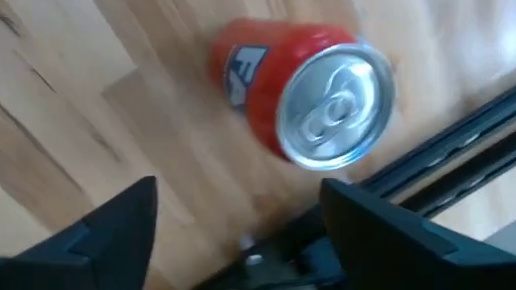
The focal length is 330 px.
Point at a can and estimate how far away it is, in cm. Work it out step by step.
Location: (303, 78)
Edge pixels: (261, 142), (337, 26)
Size in the image = √((337 − 261)² + (142 − 26)²) = 139 px
Physical size ≈ 5.8 cm
Depth = focal length × physical size / size in the image = 330 × 5.8 / 139 = 13.8 cm
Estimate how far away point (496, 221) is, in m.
0.391
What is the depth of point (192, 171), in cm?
27.0
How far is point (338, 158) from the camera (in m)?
0.144
